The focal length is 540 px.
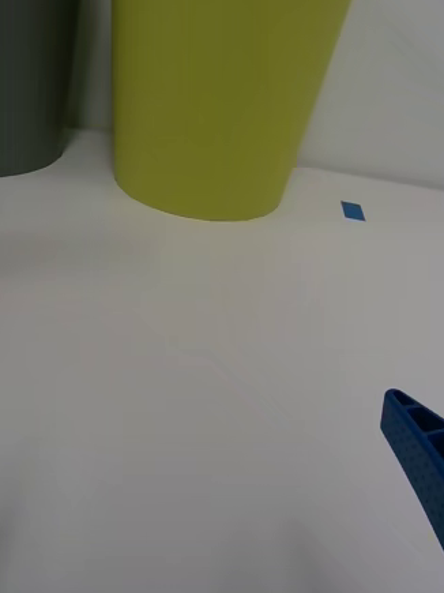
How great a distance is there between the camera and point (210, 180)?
16.37 inches

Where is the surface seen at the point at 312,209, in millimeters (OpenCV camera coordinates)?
(83, -81, 495)

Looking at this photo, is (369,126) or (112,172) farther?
(369,126)

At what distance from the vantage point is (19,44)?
1.240 ft

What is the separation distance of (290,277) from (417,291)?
0.10 meters

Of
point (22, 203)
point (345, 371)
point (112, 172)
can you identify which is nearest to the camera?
point (345, 371)

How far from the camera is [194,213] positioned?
0.43 metres

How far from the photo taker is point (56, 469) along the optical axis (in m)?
0.22

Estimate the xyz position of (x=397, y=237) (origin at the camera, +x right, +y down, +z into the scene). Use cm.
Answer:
(15.3, -5.2, 47.5)

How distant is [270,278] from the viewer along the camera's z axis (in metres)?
0.38

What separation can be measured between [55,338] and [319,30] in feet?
0.91

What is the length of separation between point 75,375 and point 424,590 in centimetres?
17.2

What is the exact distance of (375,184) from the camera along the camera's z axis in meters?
0.58

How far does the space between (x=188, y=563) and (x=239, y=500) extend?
3.5cm

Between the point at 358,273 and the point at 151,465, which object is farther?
the point at 358,273

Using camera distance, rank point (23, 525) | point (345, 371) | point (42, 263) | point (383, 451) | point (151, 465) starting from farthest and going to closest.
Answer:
point (42, 263) > point (345, 371) > point (383, 451) > point (151, 465) > point (23, 525)

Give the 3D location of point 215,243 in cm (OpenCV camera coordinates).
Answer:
(-0.5, -4.1, 40.8)

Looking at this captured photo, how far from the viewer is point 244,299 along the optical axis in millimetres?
350

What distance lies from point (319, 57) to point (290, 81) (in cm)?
3.0

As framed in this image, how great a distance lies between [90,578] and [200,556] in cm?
4.0

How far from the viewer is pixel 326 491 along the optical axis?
238mm

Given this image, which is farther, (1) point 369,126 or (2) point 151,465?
(1) point 369,126

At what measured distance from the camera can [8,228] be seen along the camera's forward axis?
1.211ft
